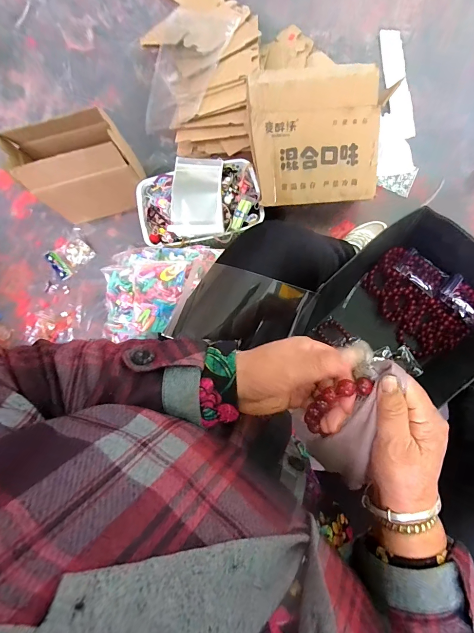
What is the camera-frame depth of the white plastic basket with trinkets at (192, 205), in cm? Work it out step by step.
Edge pixels: (137, 210), (263, 210)
Actual span across the line of sight ≈ 30.2 cm
Span in the image = 263 - 137 = 126 px
Focal length ≈ 320 px
Distance from the camera = focal length * actual span / span in the image = 320 * 30.2 / 126 = 76.7 cm
